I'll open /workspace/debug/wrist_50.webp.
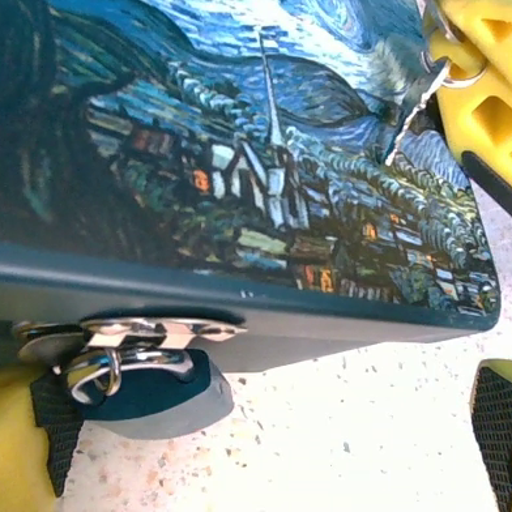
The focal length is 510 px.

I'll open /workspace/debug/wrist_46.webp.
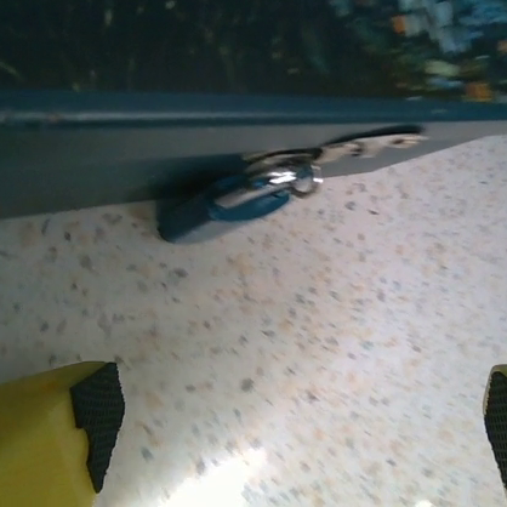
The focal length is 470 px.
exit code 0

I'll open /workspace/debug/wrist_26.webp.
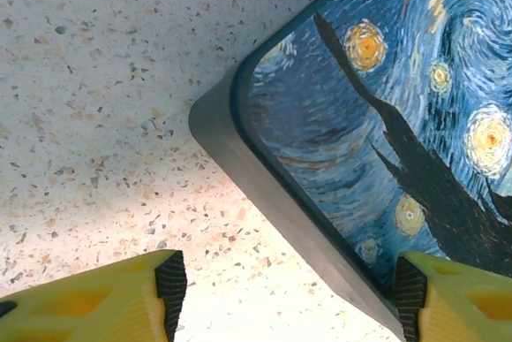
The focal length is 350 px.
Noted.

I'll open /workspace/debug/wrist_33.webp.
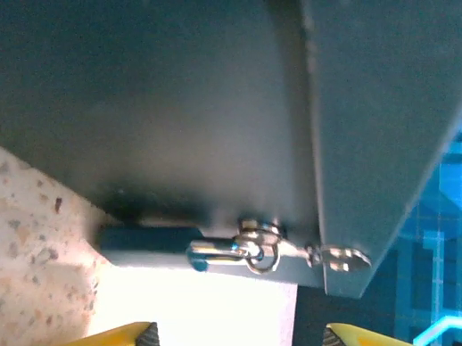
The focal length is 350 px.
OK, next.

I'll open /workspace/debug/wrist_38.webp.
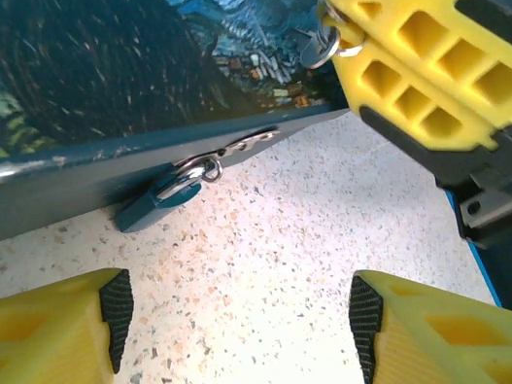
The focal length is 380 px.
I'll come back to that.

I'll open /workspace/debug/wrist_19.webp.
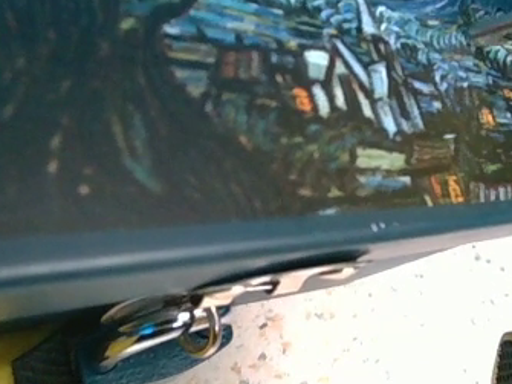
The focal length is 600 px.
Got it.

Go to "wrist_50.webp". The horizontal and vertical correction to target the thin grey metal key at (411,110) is 3 cm right and 4 cm up.
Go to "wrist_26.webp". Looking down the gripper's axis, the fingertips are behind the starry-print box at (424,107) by 2 cm.
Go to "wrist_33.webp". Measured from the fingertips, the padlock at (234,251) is 3 cm away.
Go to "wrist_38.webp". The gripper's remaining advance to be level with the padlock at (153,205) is 3 cm.
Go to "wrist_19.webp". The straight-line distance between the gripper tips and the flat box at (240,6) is 6 cm.
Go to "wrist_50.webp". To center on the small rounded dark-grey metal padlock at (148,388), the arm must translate left.
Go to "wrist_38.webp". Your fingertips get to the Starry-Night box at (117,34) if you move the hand 2 cm left, 6 cm up and 1 cm forward.
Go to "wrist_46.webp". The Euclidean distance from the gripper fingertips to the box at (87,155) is 6 cm.
